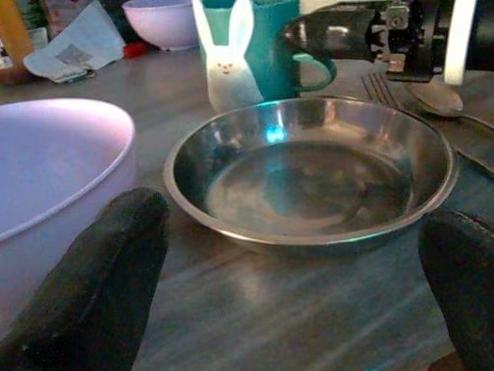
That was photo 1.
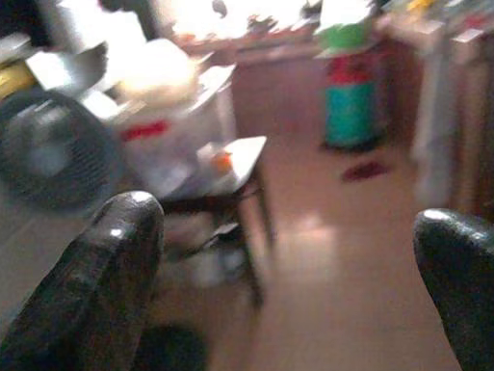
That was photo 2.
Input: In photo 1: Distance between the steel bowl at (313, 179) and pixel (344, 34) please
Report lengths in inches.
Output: 3.6
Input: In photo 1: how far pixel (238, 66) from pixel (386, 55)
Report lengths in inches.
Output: 4.0
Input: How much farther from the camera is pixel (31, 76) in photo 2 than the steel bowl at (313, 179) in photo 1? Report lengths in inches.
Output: 27.9
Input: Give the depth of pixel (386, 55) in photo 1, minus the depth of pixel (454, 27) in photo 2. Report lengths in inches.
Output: -35.4
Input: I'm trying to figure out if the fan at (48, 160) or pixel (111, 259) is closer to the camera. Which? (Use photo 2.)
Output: pixel (111, 259)
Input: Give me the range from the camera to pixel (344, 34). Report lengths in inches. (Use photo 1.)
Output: 9.4
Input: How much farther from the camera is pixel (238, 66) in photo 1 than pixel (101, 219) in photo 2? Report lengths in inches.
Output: 7.8
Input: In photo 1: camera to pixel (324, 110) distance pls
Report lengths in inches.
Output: 10.8
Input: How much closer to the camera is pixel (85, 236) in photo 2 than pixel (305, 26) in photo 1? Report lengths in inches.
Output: 7.0
